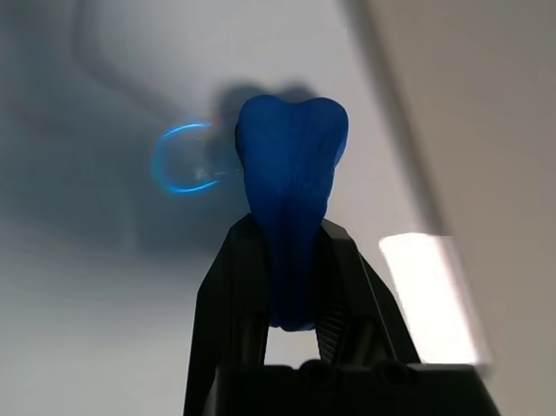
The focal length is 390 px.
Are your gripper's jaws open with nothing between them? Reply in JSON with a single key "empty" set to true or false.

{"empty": false}

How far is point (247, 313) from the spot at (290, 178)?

47 millimeters

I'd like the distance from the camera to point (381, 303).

93 millimeters

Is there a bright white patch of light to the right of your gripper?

Yes, there is a bright white patch on the right side of the view.

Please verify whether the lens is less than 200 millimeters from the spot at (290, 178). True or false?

True

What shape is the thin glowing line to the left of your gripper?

It is a curved arc, like an incomplete ring or a letter C.

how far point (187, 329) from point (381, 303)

120 millimeters

